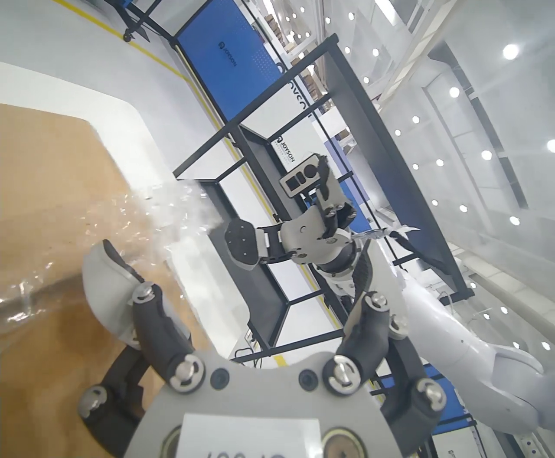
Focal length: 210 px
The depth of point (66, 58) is 115 cm.
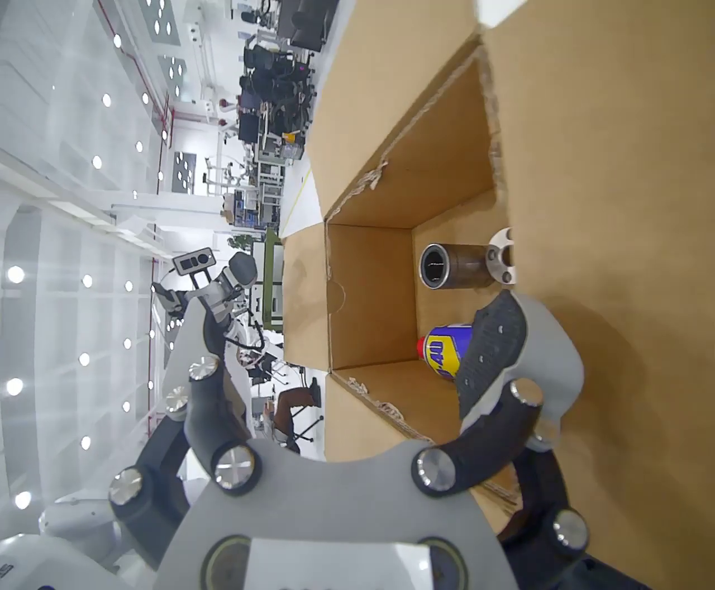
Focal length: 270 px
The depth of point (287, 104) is 421 cm.
